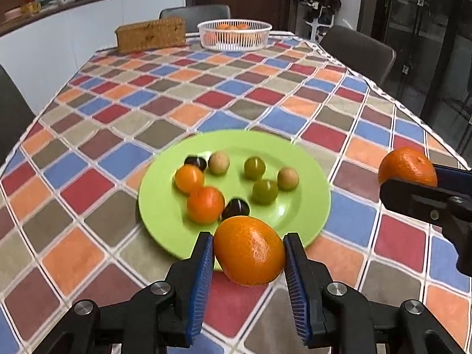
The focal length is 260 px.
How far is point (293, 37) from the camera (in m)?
1.00
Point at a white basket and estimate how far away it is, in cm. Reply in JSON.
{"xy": [254, 38], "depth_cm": 79.9}
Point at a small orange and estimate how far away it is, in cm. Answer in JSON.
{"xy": [247, 248], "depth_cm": 10.3}
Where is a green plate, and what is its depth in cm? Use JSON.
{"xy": [302, 210], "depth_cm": 28.2}
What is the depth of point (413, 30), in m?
1.27
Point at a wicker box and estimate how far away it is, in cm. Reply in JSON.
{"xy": [166, 32], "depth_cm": 80.0}
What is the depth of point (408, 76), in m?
1.45
